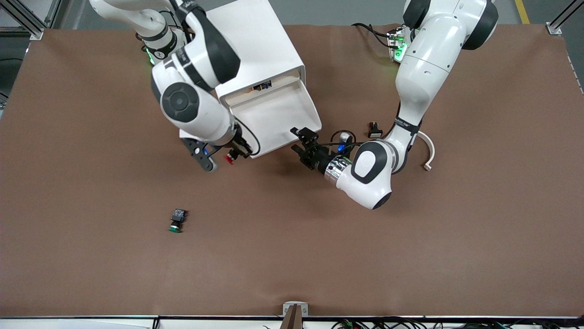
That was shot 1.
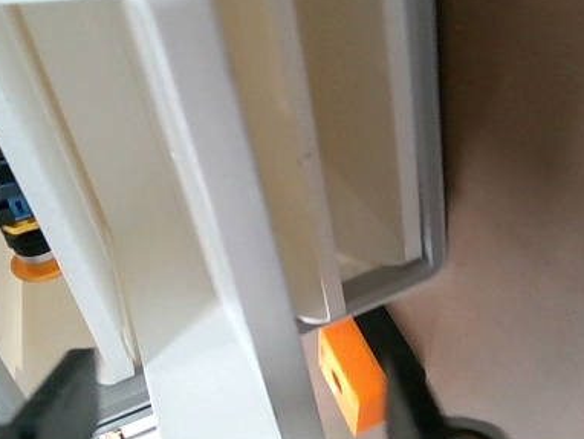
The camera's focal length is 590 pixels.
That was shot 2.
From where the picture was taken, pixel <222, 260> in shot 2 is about 13.7 centimetres away.
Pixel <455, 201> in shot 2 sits 36.2 centimetres from the camera.
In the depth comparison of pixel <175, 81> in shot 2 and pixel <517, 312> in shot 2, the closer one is pixel <175, 81> in shot 2.
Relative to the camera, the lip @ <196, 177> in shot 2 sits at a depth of 12.6 centimetres.
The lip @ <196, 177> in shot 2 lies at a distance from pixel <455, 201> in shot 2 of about 26.5 centimetres.
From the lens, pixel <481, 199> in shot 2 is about 33.4 centimetres away.
